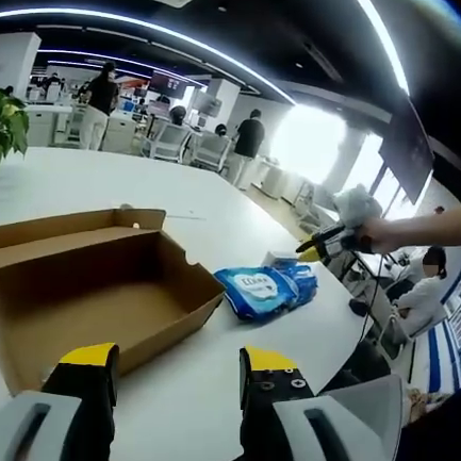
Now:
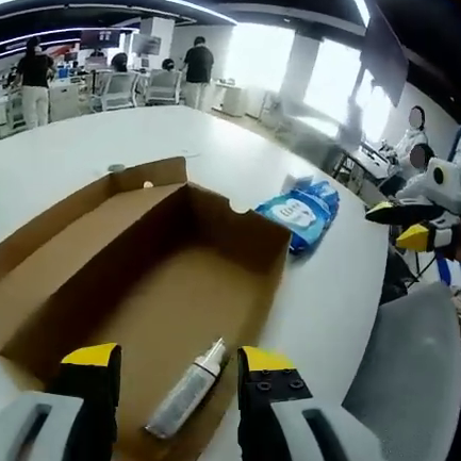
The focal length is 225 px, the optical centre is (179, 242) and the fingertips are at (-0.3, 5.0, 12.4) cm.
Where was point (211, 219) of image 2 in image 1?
[168, 265]
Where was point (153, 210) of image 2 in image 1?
[124, 240]
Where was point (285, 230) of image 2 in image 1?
[221, 286]
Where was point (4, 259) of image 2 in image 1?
[13, 234]
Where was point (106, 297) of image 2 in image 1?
[70, 288]
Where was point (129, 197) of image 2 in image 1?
[118, 229]
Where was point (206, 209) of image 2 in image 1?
[167, 255]
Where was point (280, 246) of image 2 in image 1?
[209, 298]
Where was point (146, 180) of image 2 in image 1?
[136, 221]
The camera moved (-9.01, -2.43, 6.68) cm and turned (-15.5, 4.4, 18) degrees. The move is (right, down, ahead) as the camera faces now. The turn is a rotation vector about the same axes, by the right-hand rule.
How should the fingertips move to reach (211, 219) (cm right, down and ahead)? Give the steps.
In image 1: (168, 265)
Lens distortion: small
Corrected for the turn = (168, 265) rotated by (15.5, -4.4, -18) degrees = (149, 210)
Parallax in x = 149 - 211 = -62 px
Pixels from centre = 149 - 179 = -30 px
Depth = (focal length * move right - pixels from centre * move ahead) / parallax = (225 * (-9.01) - (-30) * 6.68) / (-62) = (-2027.25 - (-200.4)) / (-62) = -1826.85 / (-62) = 29.5 cm
Right of the camera = (x - centre x) * depth / focal length = (211 - 179) * 29.5 / 225 = 4.2 cm
Down from the camera = (y - centre y) * depth / focal length = (219 - 242) * 29.5 / 225 = -3.0 cm
Offset = (right, down, depth) - fingertips = (4.2, -3.0, 29.5) - (-0.3, 5.0, 12.4) = (4.5, -8.0, 17.1) cm
Would closing now pinch that exact spot? no
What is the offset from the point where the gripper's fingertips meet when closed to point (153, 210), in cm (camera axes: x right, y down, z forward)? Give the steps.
In image 1: (124, 240)
Lens distortion: small
Corrected for the turn = (124, 240) rotated by (15.5, -4.4, -18) degrees = (96, 199)
Parallax in x = 96 - 153 = -57 px
Pixels from centre = 96 - 179 = -83 px
Depth = (focal length * move right - pixels from centre * move ahead) / parallax = (225 * (-9.01) - (-83) * 6.68) / (-57) = (-2027.25 - (-554.44)) / (-57) = -1472.81 / (-57) = 25.8 cm
Right of the camera = (x - centre x) * depth / focal length = (153 - 179) * 25.8 / 225 = -3.0 cm
Down from the camera = (y - centre y) * depth / focal length = (210 - 242) * 25.8 / 225 = -3.7 cm
Offset = (right, down, depth) - fingertips = (-3.0, -3.7, 25.8) - (-0.3, 5.0, 12.4) = (-2.7, -8.7, 13.4) cm
Would closing now pinch that exact spot? no
